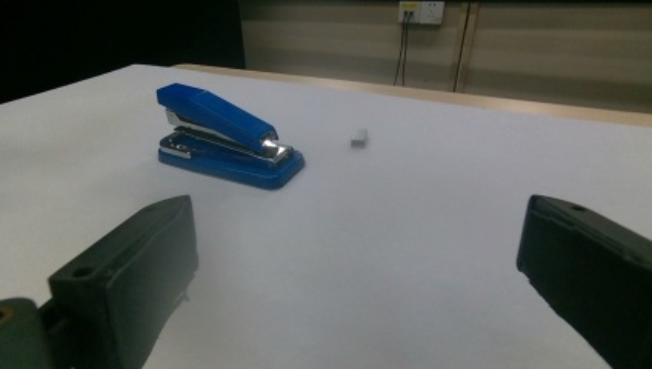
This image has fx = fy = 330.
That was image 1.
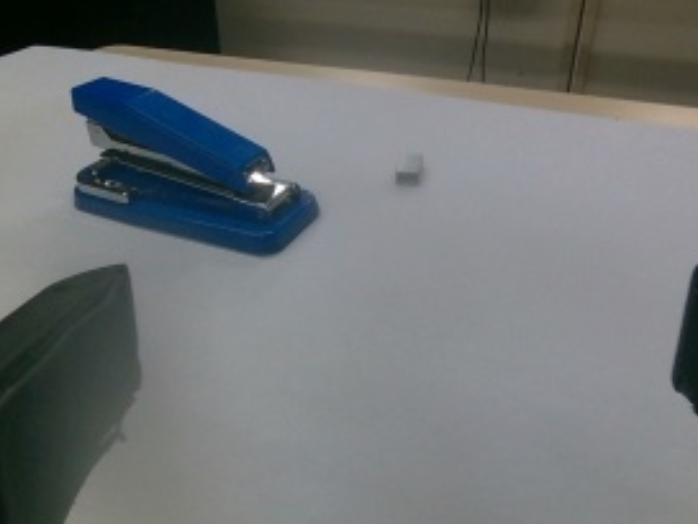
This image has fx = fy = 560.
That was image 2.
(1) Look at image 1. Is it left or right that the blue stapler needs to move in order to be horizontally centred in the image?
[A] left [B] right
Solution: B
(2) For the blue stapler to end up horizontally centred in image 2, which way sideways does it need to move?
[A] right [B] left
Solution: A
